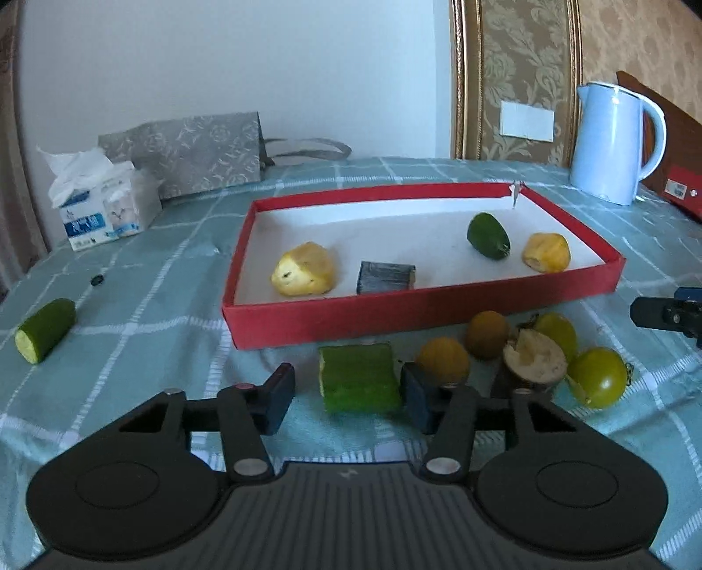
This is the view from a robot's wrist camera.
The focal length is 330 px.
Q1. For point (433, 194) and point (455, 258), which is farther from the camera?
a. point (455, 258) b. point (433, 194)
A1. b. point (433, 194)

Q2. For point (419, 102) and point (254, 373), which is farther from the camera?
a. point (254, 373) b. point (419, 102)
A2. b. point (419, 102)

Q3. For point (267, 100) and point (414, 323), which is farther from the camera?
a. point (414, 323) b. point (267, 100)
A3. b. point (267, 100)

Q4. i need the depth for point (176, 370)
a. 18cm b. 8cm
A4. a. 18cm

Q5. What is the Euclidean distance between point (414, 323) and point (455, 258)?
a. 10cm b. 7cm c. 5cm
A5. a. 10cm

